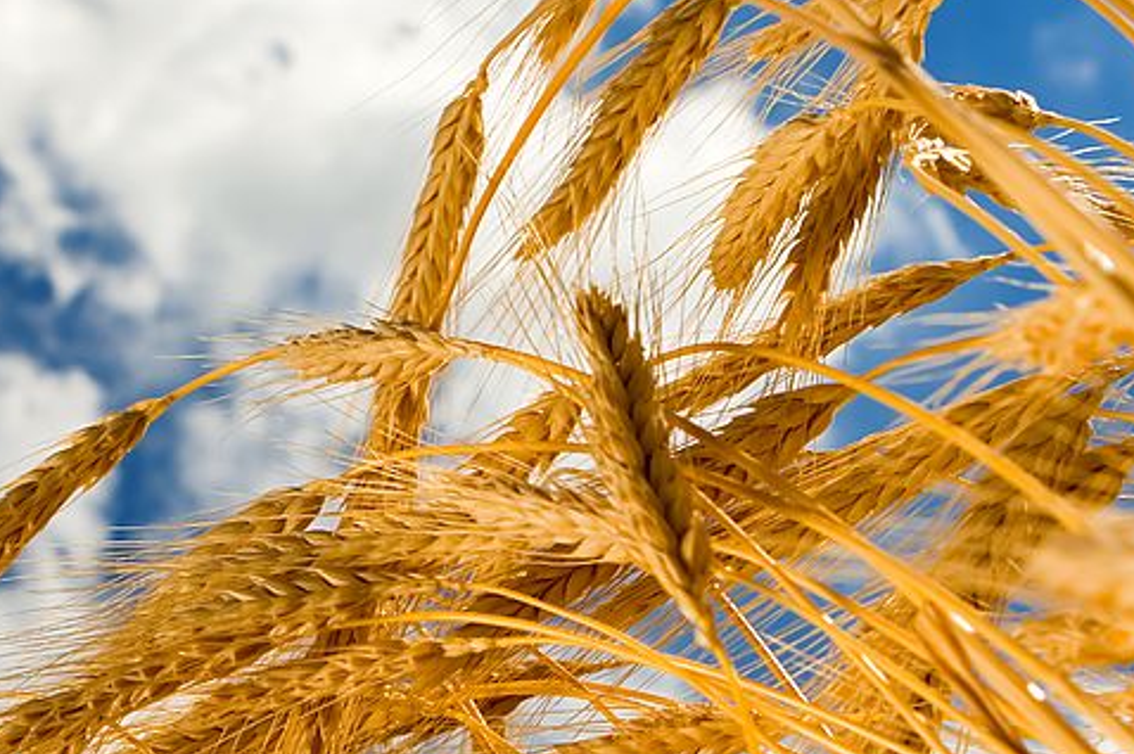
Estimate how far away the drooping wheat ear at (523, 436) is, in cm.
48.9
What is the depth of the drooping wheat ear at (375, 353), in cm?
46.0
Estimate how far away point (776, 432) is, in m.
0.45
